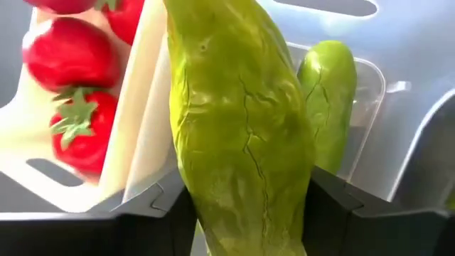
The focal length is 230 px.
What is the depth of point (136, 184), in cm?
16.6
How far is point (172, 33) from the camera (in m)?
0.066
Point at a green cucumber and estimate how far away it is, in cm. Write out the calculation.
Location: (238, 135)
Opposite edges: (172, 131), (309, 124)
Span in the image = √((309 − 172)² + (131 − 124)²) = 137 px
Actual span ≈ 4.3 cm
Distance from the camera = focal length × actual span / span in the image = 230 × 4.3 / 137 = 7.2 cm
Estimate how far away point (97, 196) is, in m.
0.154
